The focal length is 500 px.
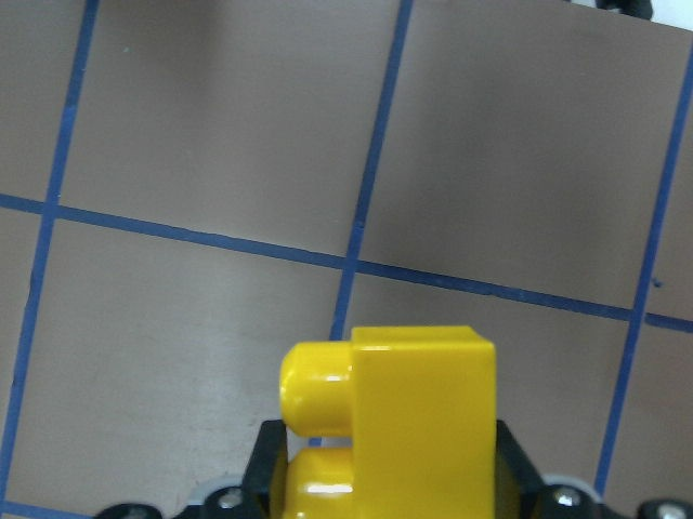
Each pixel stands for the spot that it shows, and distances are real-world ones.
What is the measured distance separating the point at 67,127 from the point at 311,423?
0.36 meters

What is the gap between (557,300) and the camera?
409 mm

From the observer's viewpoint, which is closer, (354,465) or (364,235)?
(354,465)

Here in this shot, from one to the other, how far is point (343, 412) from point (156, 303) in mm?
304

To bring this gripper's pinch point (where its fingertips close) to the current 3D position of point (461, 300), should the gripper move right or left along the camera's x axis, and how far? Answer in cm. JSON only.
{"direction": "right", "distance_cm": 7.8}

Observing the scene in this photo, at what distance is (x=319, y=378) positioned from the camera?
0.14 m

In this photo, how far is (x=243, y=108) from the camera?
395mm

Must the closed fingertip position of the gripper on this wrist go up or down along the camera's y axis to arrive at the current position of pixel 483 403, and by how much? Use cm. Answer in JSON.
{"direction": "up", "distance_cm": 2.1}

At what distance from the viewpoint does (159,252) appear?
1.300ft

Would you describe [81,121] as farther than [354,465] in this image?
Yes

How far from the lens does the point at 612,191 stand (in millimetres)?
407

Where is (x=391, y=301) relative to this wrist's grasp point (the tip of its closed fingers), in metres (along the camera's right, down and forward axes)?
(0.021, -0.026, 0.244)

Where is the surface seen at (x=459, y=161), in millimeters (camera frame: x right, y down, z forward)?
(88, -80, 402)

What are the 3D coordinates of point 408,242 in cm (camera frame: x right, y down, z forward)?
(4.8, -1.5, 40.3)

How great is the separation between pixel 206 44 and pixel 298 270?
0.19m

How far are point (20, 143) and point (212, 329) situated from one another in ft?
0.68

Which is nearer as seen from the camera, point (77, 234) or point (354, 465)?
point (354, 465)

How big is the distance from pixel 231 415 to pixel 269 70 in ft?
0.91

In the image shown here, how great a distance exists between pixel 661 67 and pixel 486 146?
0.512 ft

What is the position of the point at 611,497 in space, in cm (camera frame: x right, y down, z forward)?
(21.8, 19.7, 41.7)

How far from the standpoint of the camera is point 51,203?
39.2cm

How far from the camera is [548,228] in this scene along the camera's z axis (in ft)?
1.33

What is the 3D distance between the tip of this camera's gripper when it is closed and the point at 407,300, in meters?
0.25

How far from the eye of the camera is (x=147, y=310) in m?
0.40

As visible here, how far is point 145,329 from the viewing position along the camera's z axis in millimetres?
398
